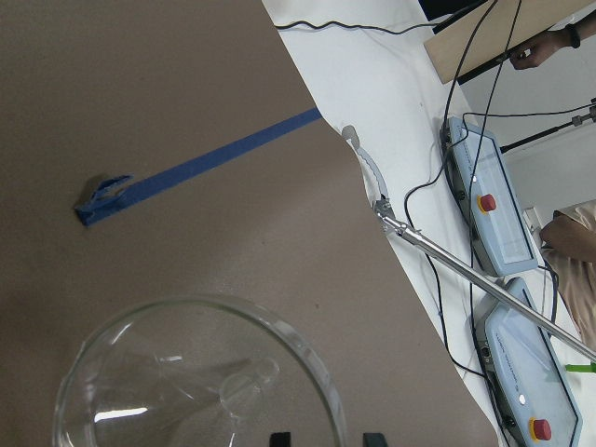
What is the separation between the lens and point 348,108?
60.4cm

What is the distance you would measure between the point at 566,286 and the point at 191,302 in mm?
1407

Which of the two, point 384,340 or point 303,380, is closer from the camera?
point 303,380

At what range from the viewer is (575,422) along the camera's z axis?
0.775m

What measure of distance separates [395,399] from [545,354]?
592 millimetres

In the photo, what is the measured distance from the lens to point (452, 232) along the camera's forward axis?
2.355 feet

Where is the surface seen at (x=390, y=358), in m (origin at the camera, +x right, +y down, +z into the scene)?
(0.072, 0.104, 0.337)

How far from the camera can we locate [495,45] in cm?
83.0

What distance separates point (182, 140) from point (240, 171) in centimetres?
4.3

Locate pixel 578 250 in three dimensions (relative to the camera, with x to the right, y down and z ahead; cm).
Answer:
(88.2, 7.8, 135.9)

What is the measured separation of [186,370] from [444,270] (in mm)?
519

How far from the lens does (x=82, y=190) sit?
20.9cm

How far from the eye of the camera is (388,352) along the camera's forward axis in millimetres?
338

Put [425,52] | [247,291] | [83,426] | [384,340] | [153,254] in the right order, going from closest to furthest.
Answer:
[83,426]
[153,254]
[247,291]
[384,340]
[425,52]

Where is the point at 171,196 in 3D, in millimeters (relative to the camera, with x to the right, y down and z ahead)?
(-71, -17, 243)

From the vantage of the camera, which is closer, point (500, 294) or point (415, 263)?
point (415, 263)

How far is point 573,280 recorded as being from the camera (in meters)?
1.340

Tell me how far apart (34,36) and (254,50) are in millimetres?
156

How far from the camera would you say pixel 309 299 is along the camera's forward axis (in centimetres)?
29.5

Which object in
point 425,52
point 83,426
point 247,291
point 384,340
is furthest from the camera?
point 425,52

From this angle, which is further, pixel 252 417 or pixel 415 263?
pixel 415 263

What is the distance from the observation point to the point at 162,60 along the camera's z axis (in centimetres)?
26.5

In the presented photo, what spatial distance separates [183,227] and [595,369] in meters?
0.941
